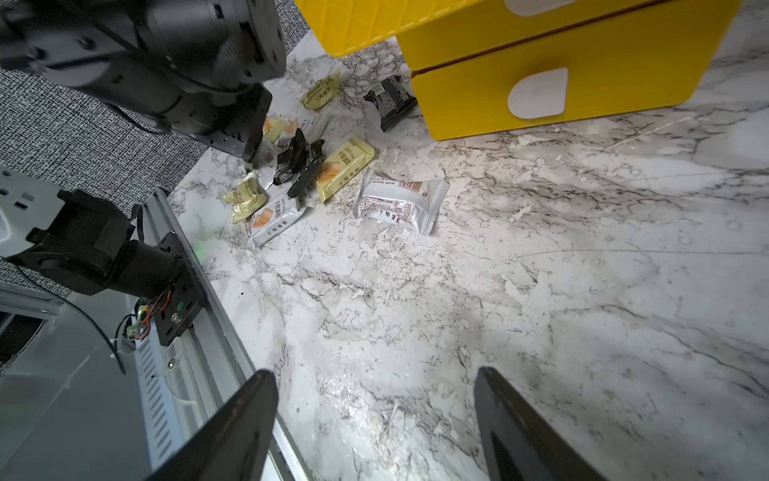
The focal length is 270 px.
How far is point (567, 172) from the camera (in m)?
0.21
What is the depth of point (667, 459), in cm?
12.7
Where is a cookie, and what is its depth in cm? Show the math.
Pixel: (345, 166)
Opposite edges: (316, 189), (367, 143)
Size in the image = √((367 - 316)² + (189 - 143)²) = 69 px
Real size ≈ 8.0 cm
Distance from the camera = focal length · real size / size in the image = 270 · 8.0 / 69 = 31.3 cm
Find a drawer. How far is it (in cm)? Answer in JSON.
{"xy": [624, 63], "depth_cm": 17.8}
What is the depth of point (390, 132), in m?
0.34
